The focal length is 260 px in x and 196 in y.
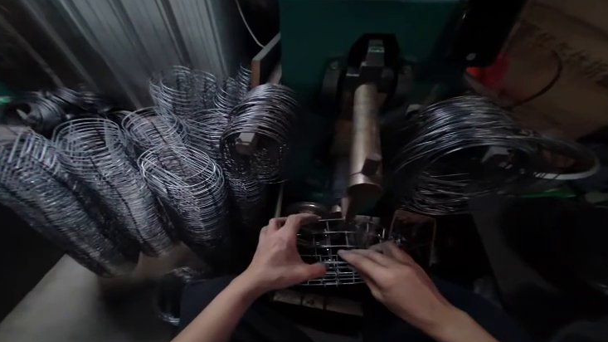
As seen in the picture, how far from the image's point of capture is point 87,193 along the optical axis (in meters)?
0.690

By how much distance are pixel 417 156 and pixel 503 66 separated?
59.7 cm

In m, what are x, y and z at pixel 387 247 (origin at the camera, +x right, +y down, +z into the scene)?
(0.106, 0.131, 0.332)

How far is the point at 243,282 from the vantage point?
0.297 metres

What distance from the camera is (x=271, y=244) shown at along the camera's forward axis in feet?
1.092

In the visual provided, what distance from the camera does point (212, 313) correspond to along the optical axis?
0.908 ft

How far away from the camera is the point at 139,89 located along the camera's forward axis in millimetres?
1360

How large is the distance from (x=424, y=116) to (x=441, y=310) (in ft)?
1.378

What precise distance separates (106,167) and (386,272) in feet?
2.248

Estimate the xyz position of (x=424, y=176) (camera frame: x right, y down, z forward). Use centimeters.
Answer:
(23.6, 1.6, 53.4)

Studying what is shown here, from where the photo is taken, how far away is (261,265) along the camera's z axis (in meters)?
0.317

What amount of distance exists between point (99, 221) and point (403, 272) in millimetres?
902

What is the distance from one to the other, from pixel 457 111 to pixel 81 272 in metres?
1.353

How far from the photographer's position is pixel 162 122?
2.385 feet

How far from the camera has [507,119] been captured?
0.471 meters

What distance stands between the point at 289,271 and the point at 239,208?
0.545 m

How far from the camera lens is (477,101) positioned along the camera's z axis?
508 millimetres

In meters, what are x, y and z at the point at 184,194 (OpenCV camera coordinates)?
(-0.286, 0.076, 0.593)
